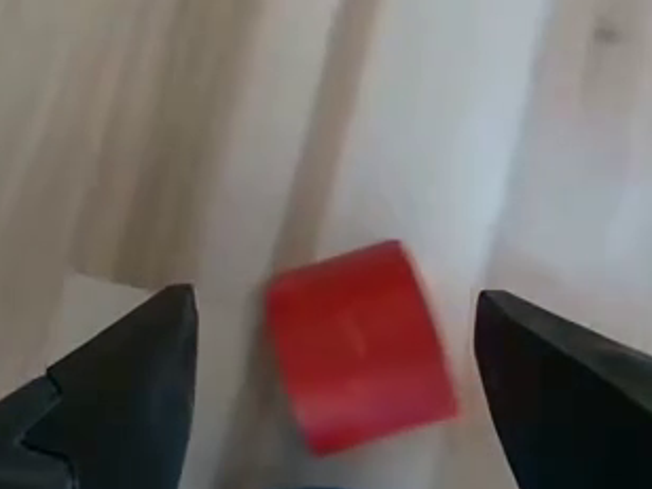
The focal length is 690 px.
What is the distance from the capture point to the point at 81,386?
72mm

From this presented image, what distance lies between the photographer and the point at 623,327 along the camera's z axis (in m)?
0.149

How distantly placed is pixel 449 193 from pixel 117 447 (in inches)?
3.80

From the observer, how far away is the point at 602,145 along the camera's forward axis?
0.489 ft

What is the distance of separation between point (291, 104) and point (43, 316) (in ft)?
0.232

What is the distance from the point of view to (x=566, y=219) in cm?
14.9

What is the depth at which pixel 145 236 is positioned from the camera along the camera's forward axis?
147 millimetres

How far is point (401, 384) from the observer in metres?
0.129

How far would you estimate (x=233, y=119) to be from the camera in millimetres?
148

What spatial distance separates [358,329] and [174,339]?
47 millimetres

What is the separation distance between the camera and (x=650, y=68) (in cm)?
14.9

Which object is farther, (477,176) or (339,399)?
(477,176)

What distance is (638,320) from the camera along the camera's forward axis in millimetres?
148

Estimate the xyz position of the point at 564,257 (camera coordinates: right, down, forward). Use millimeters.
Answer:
(50, 2, 149)

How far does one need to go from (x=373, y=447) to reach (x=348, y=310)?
0.115 feet

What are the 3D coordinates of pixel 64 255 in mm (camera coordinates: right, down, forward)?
(-57, 2, 147)

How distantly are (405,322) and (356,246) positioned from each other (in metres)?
0.025

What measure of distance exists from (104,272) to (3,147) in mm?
36

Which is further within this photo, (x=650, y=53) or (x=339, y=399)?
(x=650, y=53)

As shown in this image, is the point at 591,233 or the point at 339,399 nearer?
the point at 339,399

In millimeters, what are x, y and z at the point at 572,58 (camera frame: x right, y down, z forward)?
(53, -40, 149)
